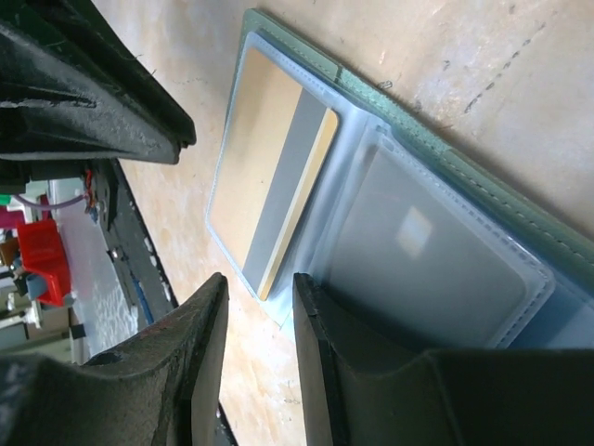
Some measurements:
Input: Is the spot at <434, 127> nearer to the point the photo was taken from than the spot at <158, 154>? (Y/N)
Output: Y
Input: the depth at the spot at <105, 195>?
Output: 38.8 cm
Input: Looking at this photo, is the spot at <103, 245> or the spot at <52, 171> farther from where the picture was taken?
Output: the spot at <103, 245>
